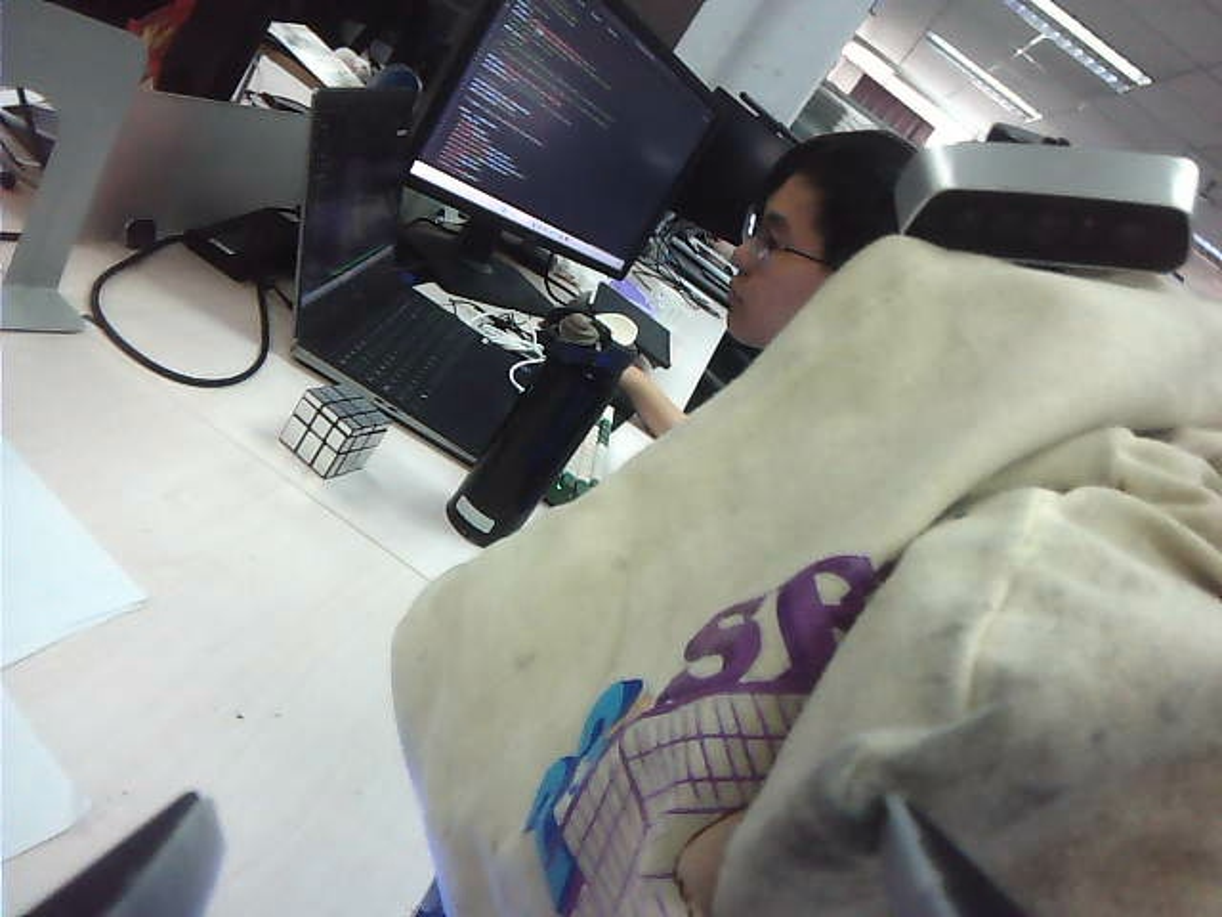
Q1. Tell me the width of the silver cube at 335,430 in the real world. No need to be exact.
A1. Somewhere near 8 cm.

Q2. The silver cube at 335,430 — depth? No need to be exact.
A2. The silver cube at 335,430 sits about 77 cm away.

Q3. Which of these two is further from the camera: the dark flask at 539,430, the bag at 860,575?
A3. the dark flask

